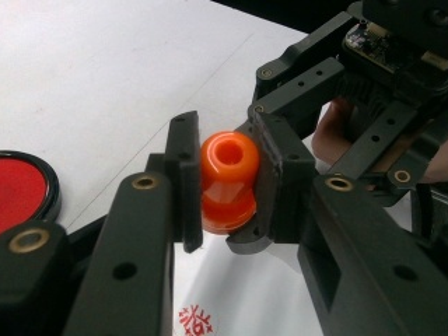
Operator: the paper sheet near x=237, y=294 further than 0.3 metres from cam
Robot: No.
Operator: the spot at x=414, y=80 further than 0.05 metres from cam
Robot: Yes.
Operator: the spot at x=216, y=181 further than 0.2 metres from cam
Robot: No.
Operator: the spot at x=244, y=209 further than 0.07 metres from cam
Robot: Yes.
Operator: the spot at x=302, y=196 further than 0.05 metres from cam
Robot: Yes.
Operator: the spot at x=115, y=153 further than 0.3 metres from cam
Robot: No.
